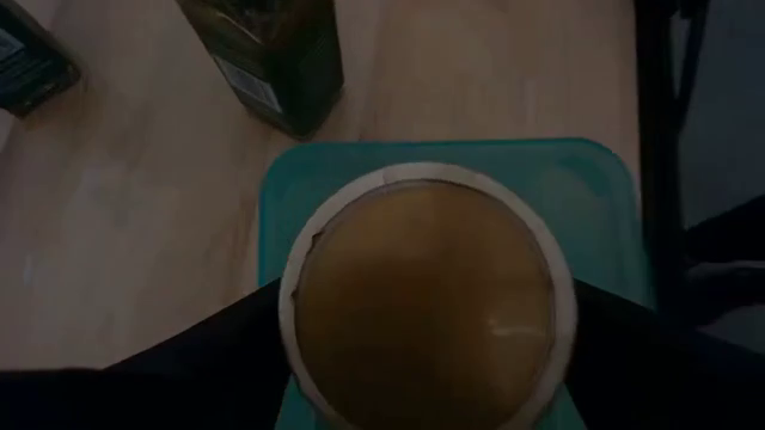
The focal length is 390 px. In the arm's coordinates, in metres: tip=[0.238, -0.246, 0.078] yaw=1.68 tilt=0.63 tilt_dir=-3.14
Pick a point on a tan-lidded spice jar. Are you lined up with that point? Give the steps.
Tan-lidded spice jar: at (427, 298)
Where the gripper would land if lowered straight down: (420, 285)
Error right in the image ≈ -0.004 m
Error up in the image ≈ -0.006 m
Image right, in the arm's axes = (cos(yaw), sin(yaw)) = (cos(1.68), sin(1.68)) = (-0.109, 0.994)
Image up, in the arm's axes = (-sin(yaw), cos(yaw)) = (-0.994, -0.109)
Move = error right × image right + error up × image up = -0.004 × (-0.109, 0.994) + (-0.006) × (-0.994, -0.109) = (0.006, -0.003) m
New position = tip + move = (0.238, -0.246) + (0.006, -0.003) = (0.244, -0.249) m
Length of the move = √(0.006² + (-0.003)²) = 0.007 m
Lined up (within 0.02 m)? 0.007 < 0.02, so yes
